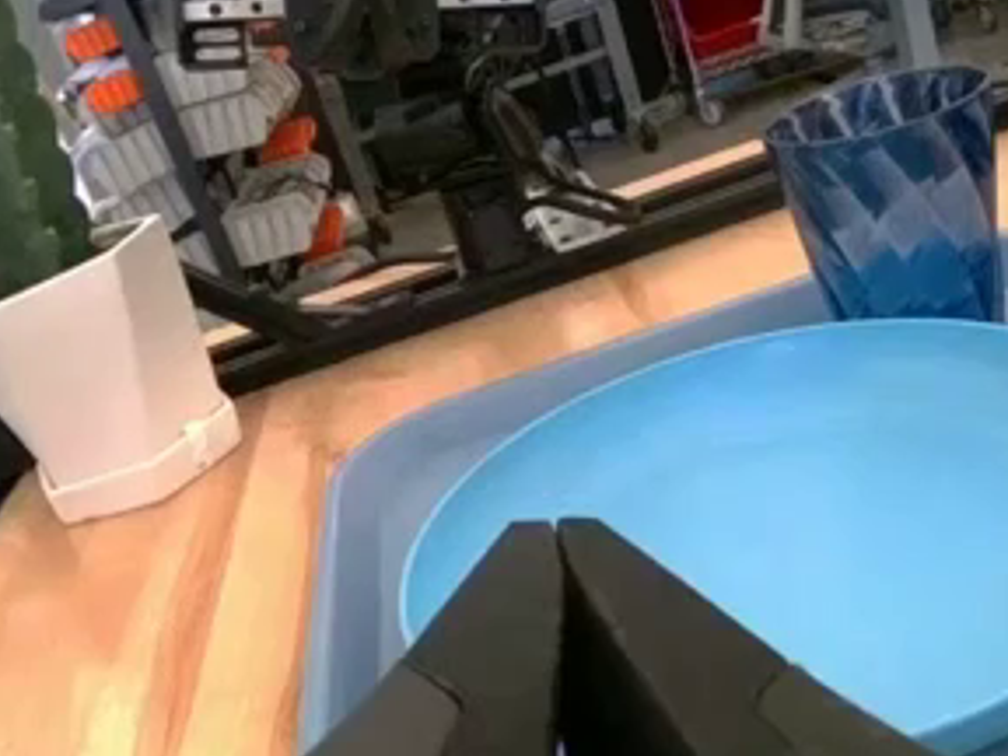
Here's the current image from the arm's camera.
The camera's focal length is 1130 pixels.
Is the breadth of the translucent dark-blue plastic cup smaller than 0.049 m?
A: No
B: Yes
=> A
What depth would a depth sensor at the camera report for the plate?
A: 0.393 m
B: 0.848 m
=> A
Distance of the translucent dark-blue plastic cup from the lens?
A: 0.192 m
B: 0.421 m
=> B
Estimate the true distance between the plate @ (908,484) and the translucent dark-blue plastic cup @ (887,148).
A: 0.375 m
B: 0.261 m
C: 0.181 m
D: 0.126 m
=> D
